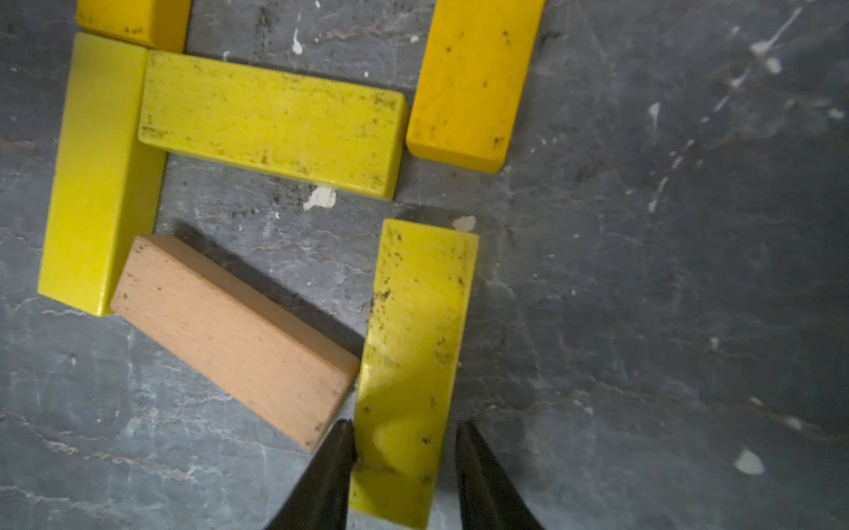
Prompt: Could you estimate how far the tan block at pixel (234, 335) is from the camera? Answer in centimetres.
Response: 9.9 centimeters.

Prompt: Tell me the distance between the camera and the yellow block at pixel (426, 256). Answer in centimetres.
Response: 8.5 centimeters.

Prompt: Give the true size of the tan block at pixel (234, 335) along its longest axis. Answer in centimetres.
Response: 8.7 centimeters.

